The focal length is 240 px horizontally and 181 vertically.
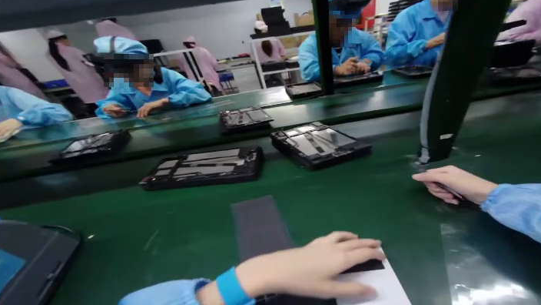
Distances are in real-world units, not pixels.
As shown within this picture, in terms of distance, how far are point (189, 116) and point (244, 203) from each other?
3.358ft

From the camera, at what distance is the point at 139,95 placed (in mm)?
1369

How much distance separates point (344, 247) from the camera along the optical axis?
0.750ft

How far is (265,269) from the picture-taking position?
0.204 metres

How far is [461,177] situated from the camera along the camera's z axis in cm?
29.8

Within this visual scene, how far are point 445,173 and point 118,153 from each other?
0.865m

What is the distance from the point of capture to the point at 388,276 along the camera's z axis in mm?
226

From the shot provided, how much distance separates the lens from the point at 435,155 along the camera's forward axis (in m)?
0.417

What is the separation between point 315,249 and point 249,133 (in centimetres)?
58.2

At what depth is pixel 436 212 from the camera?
30.9 centimetres

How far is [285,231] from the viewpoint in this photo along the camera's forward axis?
33.4 centimetres

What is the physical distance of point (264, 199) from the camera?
421 mm

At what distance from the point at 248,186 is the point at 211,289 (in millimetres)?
284

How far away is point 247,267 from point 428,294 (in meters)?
0.199

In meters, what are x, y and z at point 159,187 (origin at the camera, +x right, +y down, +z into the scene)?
(-0.231, 0.099, 0.530)

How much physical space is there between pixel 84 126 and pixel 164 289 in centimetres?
162.9

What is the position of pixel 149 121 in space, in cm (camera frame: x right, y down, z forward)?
(-56.2, -18.1, 126.3)

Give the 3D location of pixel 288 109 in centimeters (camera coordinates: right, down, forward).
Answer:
(13.3, -36.7, 168.4)
